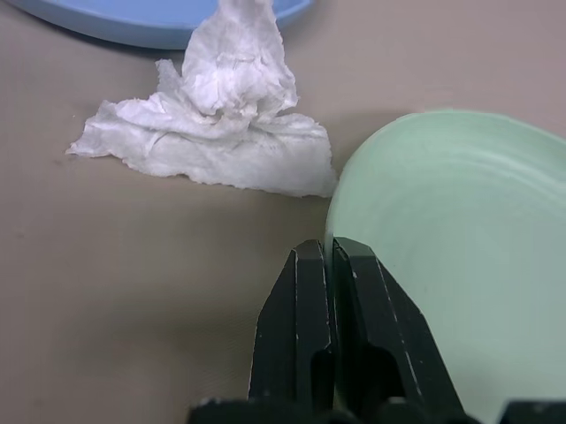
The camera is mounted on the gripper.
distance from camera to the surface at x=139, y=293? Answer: 4.2in
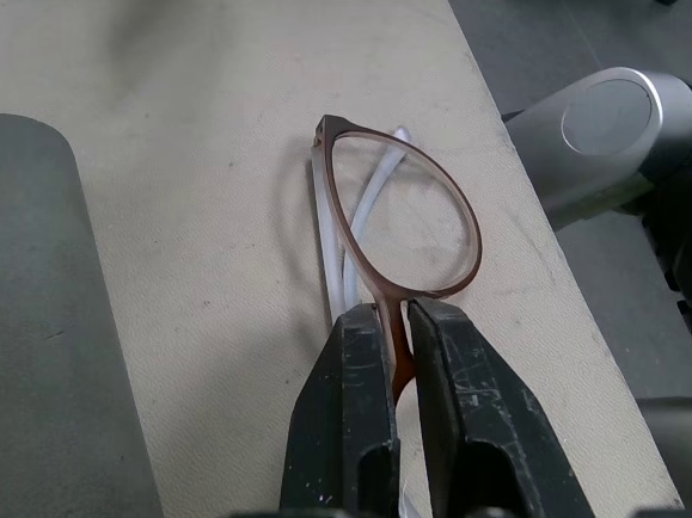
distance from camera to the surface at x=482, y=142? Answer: 5.9in
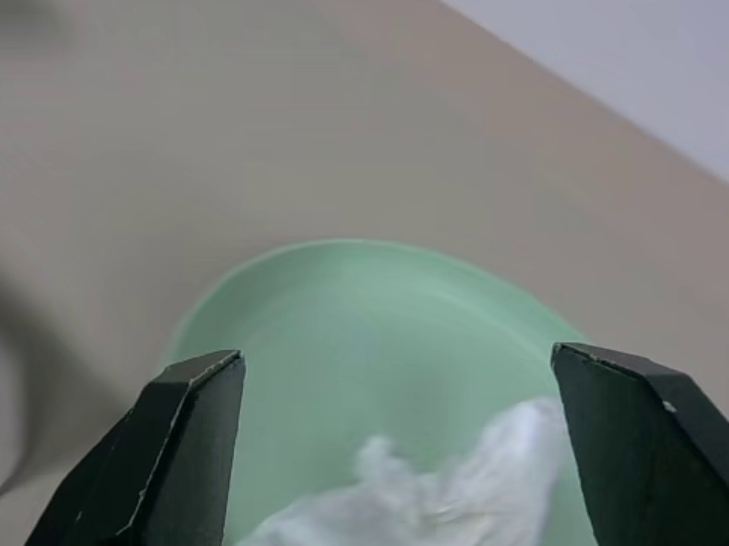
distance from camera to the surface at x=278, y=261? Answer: 10.0in
